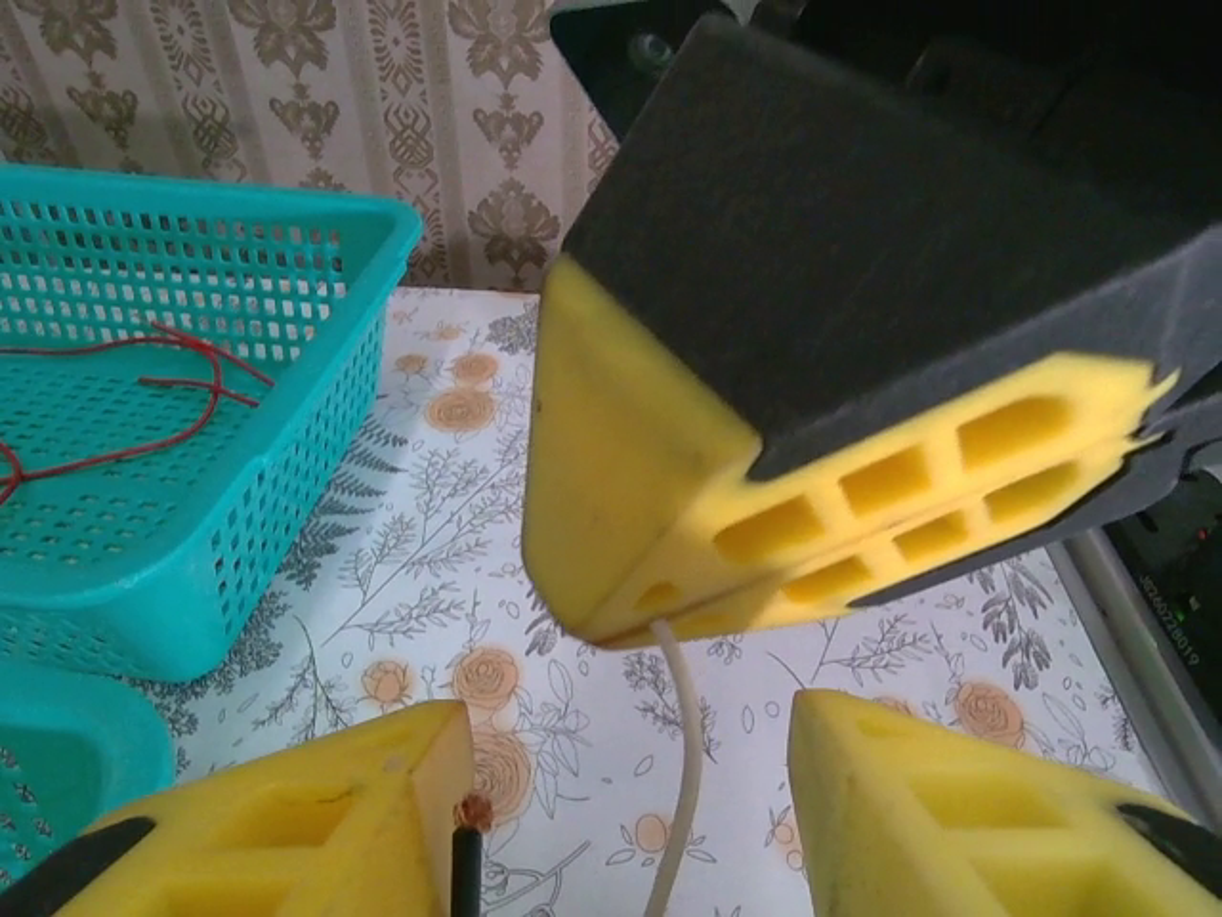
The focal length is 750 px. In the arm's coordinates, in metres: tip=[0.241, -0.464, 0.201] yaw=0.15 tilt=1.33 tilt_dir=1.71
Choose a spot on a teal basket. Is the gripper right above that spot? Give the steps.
Teal basket: at (138, 562)
Going straight down, the gripper lands at: (631, 732)
Error right in the picture ≈ -0.133 m
Error up in the picture ≈ 0.089 m
Picture right, in the arm's axes = (cos(yaw), sin(yaw)) = (cos(0.15), sin(0.15)) = (0.989, 0.149)
Picture up, in the arm's axes = (-sin(yaw), cos(yaw)) = (-0.149, 0.989)
Move = error right · picture right + error up · picture up = -0.133 · (0.989, 0.149) + 0.089 · (-0.149, 0.989) = (-0.145, 0.068) m
New position = tip + move = (0.241, -0.464) + (-0.145, 0.068) = (0.096, -0.396) m
Length of the move = √((-0.145)² + 0.068²) = 0.160 m
Lined up (within 0.02 m)? 0.160 ≥ 0.02, so no
